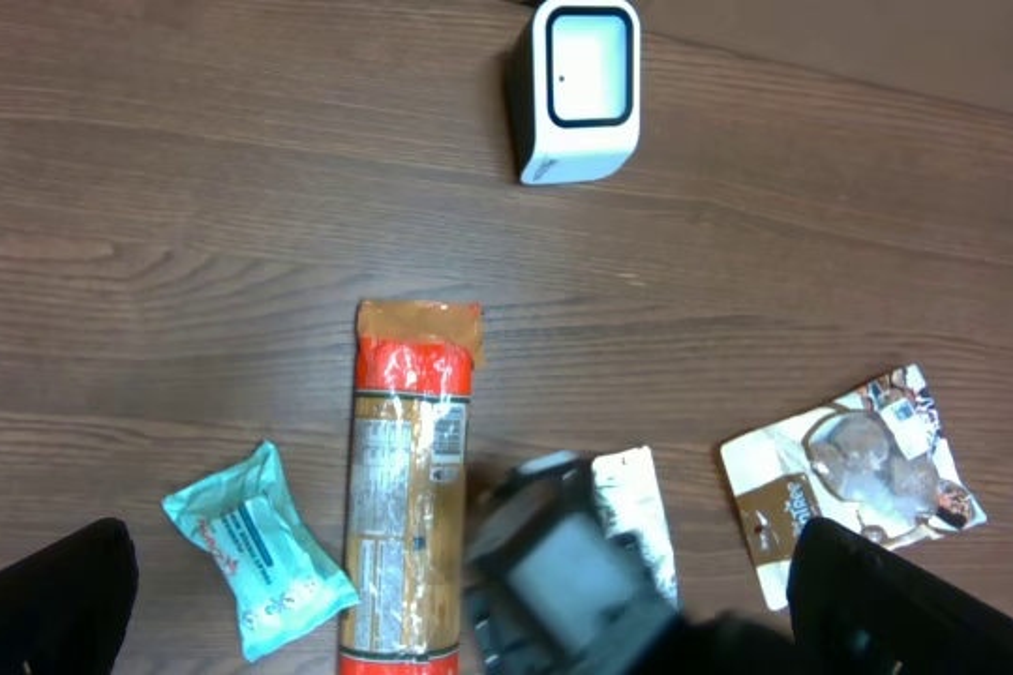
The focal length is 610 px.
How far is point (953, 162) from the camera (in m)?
0.64
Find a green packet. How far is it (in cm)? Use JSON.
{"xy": [233, 514], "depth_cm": 40.5}
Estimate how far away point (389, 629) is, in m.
0.42
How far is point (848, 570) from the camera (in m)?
0.07
